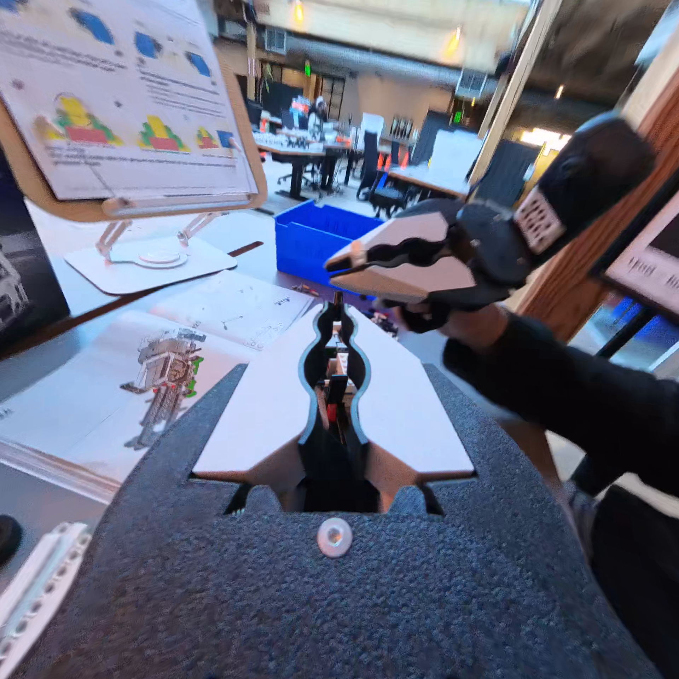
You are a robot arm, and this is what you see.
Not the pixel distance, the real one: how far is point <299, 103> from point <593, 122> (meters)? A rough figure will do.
About 6.09m
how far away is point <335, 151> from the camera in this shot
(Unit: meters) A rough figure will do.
About 4.03m
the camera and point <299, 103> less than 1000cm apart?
Yes
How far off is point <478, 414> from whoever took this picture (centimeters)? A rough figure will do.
About 8cm
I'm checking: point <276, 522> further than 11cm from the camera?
No
